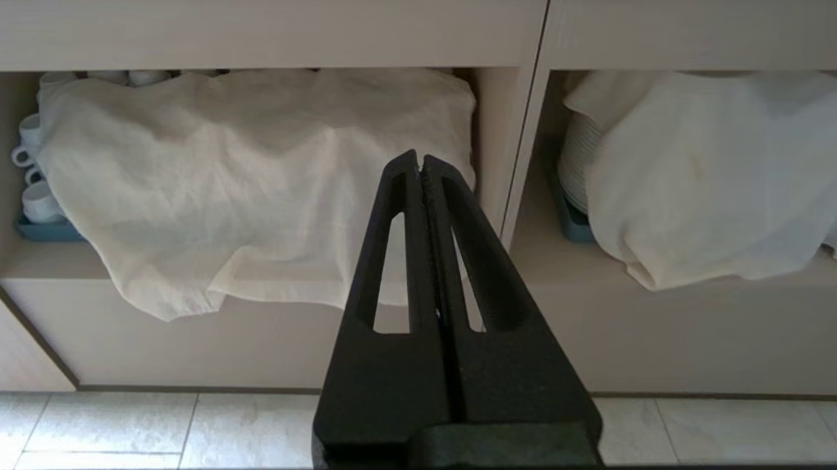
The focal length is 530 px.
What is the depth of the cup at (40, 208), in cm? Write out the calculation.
True size ≈ 7.0 cm
Endpoints: (29, 186), (49, 223)
Size in pixels = √((49 - 29)² + (223 - 186)²) = 42 px
Depth = focal length × true size / size in pixels = 530 × 7.0 / 42 = 88.3 cm
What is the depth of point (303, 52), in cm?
57.1
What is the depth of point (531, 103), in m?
0.62
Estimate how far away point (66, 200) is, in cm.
84.0
